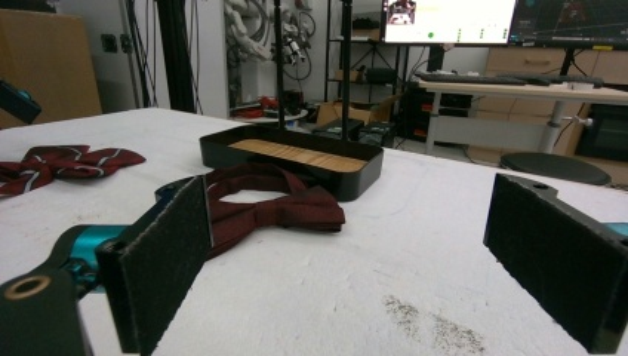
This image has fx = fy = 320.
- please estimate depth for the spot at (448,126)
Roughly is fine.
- 1.8 meters.
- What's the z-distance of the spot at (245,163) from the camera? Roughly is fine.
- 0.3 meters.
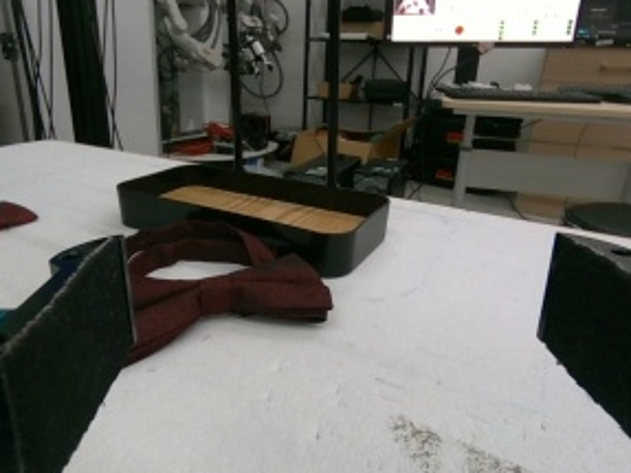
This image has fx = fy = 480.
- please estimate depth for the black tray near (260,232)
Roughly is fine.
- 0.3 meters.
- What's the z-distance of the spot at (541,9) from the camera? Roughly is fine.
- 1.5 meters.
